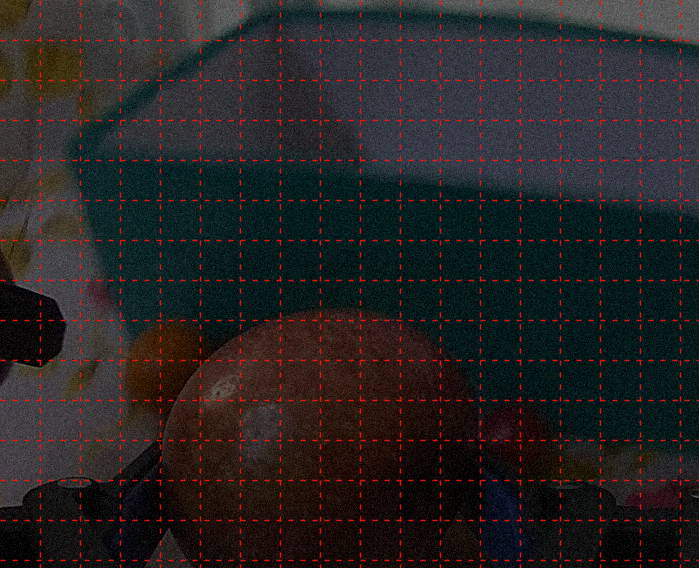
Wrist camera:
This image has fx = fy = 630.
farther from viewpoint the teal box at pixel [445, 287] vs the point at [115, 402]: the point at [115, 402]
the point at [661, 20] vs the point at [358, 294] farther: the point at [661, 20]
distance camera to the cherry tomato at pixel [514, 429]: 0.226 m
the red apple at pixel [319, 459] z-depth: 0.095 m
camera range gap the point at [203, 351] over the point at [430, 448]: 0.148 m
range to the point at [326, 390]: 0.099 m
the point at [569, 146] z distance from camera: 0.378 m
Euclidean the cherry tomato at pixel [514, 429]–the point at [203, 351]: 0.125 m
